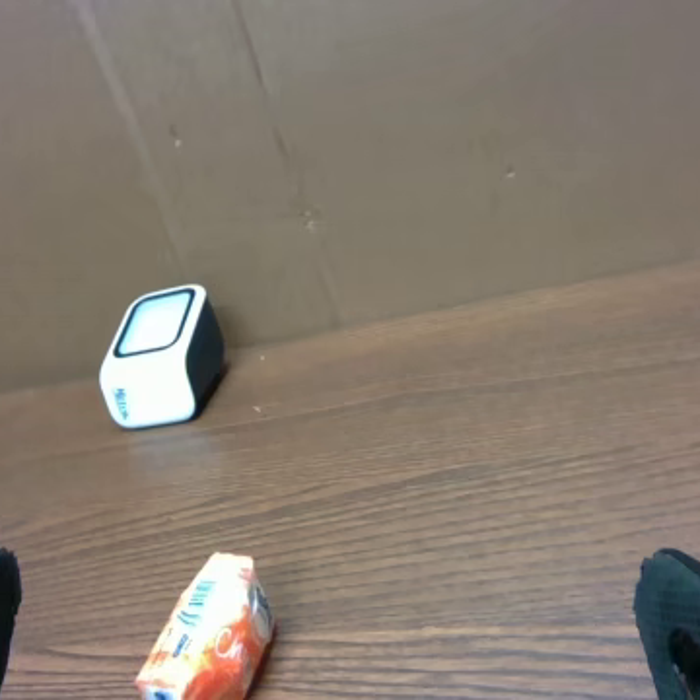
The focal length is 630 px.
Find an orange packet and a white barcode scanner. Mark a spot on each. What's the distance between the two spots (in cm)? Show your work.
Orange packet: at (212, 642), depth ≈ 27.8 cm
White barcode scanner: at (160, 376), depth ≈ 55.5 cm
Gap across the image ≈ 14.6 cm
Depth gap = 55.5 - 27.8 = 27.7 cm
Straight-line distance = √(gap across the image² + depth gap²) = √(14.6² + 27.7²) = 31.3 cm
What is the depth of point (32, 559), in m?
0.45
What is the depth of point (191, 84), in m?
0.58
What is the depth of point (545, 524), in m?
0.34
